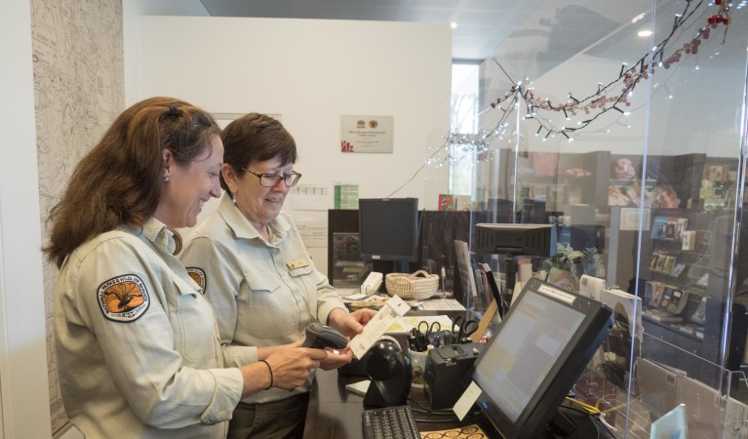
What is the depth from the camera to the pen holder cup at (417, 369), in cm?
122.8
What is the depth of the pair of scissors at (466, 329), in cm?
139.2
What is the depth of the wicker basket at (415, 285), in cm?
245.9
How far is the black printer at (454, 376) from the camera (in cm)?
107.9
